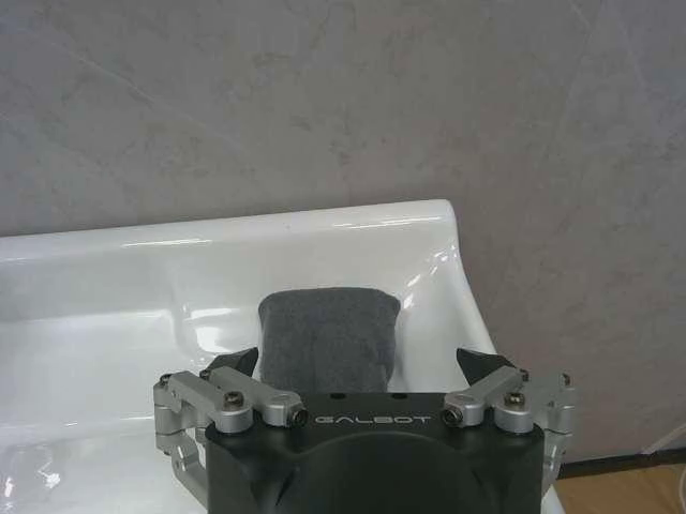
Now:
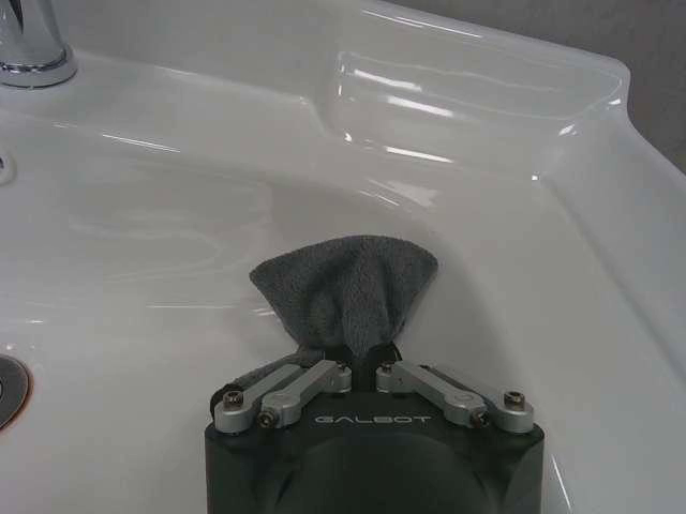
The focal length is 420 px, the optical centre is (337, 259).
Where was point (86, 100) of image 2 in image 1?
out of view
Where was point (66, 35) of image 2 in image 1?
out of view
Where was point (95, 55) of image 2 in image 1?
out of view
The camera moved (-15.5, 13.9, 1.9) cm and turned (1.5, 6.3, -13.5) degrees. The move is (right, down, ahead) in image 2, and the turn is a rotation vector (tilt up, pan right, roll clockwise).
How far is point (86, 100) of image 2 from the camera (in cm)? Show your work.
Same point in image 1: out of view, so can't triangulate
Depth ≈ 25.2 cm
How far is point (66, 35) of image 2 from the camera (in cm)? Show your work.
Same point in image 1: out of view, so can't triangulate
Depth ≈ 26.9 cm
